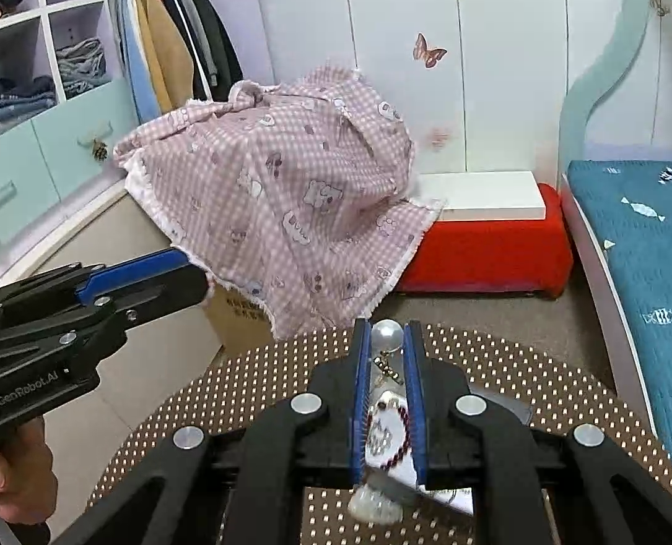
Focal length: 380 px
| real distance pixel (449, 280) to pixel (638, 116) (inches) | 39.2 |
| larger camera distance pixel (449, 280) or pixel (262, 173) | pixel (449, 280) |
| pixel (659, 125) depth (from camera) (inches) | 39.3 |
| closer to camera (pixel (516, 260) vs pixel (312, 456)) | pixel (312, 456) |
| pixel (638, 116) distance from viewpoint (inches) | 40.1 |
| depth of pixel (514, 117) (inches) | 48.2 |
